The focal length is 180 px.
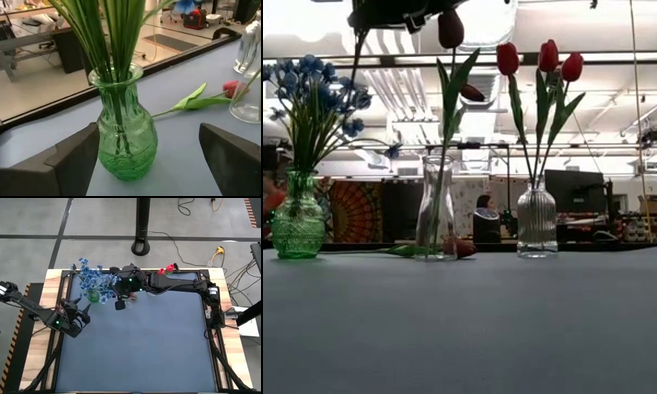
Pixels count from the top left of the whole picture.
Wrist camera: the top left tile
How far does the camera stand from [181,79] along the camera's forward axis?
40.8 centimetres

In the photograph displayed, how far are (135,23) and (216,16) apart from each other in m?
4.300

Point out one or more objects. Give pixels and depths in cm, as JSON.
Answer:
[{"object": "green vase", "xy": [123, 136], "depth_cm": 17.2}]

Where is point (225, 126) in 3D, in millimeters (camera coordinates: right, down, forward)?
(149, 45, 271)

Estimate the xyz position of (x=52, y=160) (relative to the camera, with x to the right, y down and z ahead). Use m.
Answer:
(-0.028, 0.022, 0.063)

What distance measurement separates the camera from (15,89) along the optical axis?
7.557 ft

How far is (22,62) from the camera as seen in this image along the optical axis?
3.081 metres

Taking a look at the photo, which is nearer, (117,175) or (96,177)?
(117,175)

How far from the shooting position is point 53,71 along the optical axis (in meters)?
2.626

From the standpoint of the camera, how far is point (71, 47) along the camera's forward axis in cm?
238.4

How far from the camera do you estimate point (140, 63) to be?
8.477ft

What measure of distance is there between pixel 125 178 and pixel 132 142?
58 millimetres

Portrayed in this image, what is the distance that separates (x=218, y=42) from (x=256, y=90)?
34.9 centimetres

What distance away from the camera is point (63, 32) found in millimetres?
2264

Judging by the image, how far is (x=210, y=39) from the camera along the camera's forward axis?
10.257ft

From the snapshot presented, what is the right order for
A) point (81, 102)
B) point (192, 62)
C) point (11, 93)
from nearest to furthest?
point (81, 102) < point (192, 62) < point (11, 93)

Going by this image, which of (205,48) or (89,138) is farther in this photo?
(205,48)

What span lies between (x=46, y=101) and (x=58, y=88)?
27.0 centimetres
